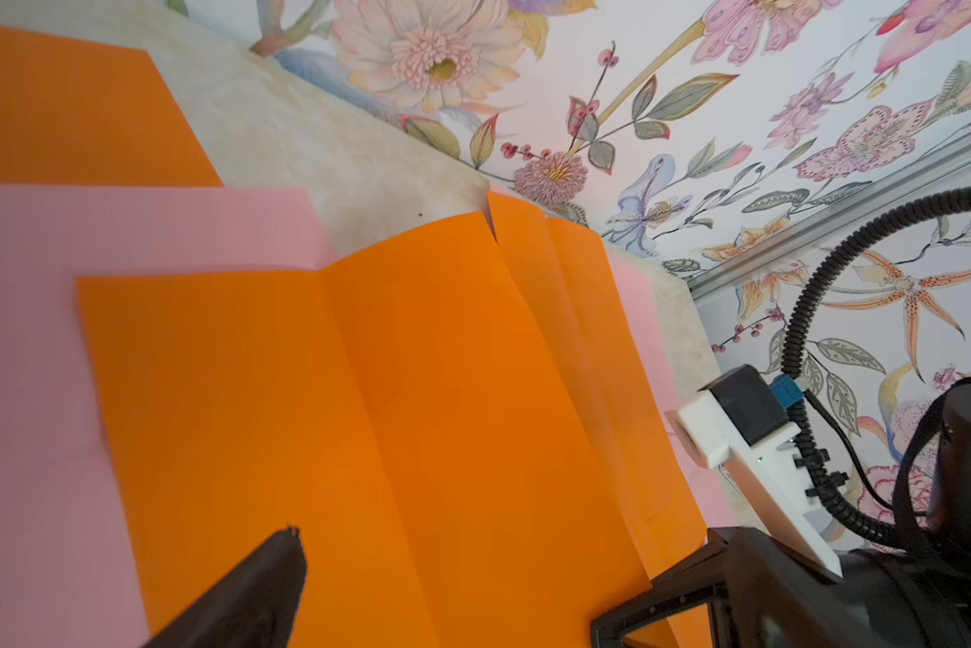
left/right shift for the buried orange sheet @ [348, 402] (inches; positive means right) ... -4
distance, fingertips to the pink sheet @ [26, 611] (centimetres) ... 16
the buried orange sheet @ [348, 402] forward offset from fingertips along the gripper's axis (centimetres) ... 13
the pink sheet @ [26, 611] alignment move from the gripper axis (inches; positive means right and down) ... [-6, 2]
